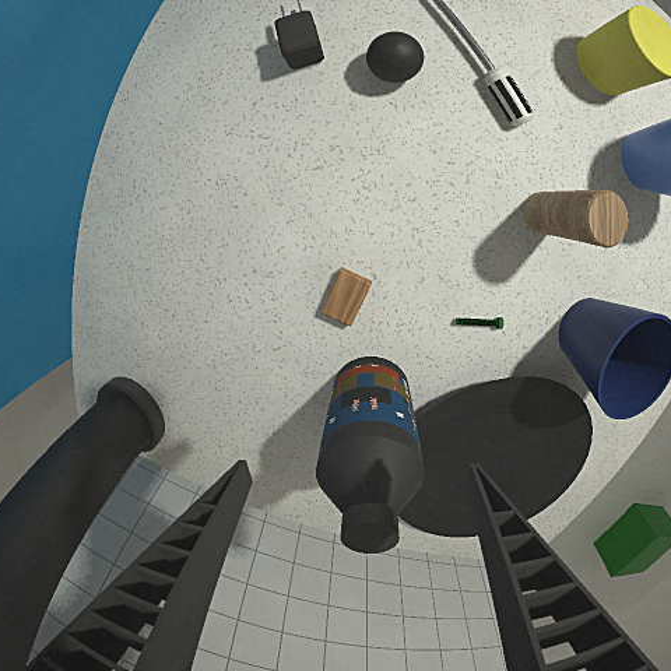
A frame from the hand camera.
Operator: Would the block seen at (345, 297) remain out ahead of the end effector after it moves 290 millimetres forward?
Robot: No
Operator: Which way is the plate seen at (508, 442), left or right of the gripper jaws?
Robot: Right
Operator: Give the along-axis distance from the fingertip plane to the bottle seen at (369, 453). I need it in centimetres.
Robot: Roughly 4.9 centimetres
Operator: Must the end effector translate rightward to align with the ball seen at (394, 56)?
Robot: Yes
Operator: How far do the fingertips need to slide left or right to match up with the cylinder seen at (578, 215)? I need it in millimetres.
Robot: Right 122 millimetres
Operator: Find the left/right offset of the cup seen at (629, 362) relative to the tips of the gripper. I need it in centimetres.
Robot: Right 23.0 centimetres
